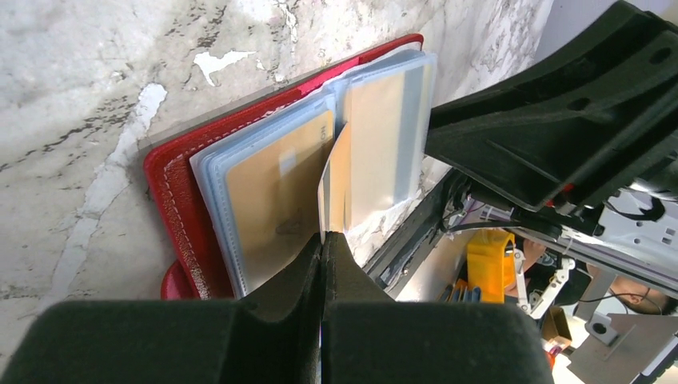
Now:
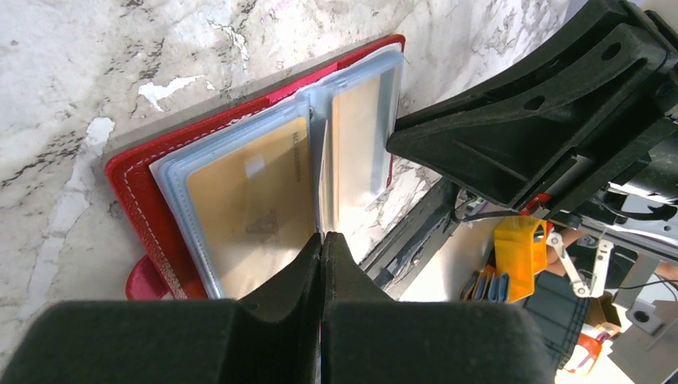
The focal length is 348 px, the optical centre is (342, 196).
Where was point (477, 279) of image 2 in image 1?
[451, 292]
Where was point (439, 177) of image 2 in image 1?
[433, 186]
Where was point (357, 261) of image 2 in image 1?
[359, 263]
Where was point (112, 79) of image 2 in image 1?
[171, 42]
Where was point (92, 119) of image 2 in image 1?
[146, 84]
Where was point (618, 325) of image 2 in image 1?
[569, 338]
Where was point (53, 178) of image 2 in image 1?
[97, 148]
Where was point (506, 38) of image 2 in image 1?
[496, 57]
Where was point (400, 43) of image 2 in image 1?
[419, 43]
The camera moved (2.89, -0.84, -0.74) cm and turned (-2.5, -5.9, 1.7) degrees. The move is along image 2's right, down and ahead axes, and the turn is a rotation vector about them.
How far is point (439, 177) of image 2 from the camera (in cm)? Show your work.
In image 1: (433, 186)
Lens distortion: small
With the camera's turn undone = (433, 186) rotated by (2.5, 5.9, -1.7) degrees = (472, 167)
Shift in x = 472 − 439 = 33 px
Pixels from centre = 472 − 342 = 130 px
Depth = (focal length × move right − pixels from centre × move ahead) ÷ shift = (348 × 2.89 − 130 × (-0.74)) ÷ 33 = (1005.72 − (-96.2)) ÷ 33 = 1101.92 ÷ 33 = 33.4 cm
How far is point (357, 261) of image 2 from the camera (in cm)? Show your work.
In image 1: (359, 263)
Lens distortion: small
With the camera's turn undone = (359, 263) rotated by (2.5, 5.9, -1.7) degrees = (397, 247)
Shift in x = 397 − 357 = 40 px
Pixels from centre = 397 − 342 = 55 px
Depth = (focal length × move right − pixels from centre × move ahead) ÷ shift = (348 × 2.89 − 55 × (-0.74)) ÷ 40 = (1005.72 − (-40.7)) ÷ 40 = 1046.42 ÷ 40 = 26.2 cm
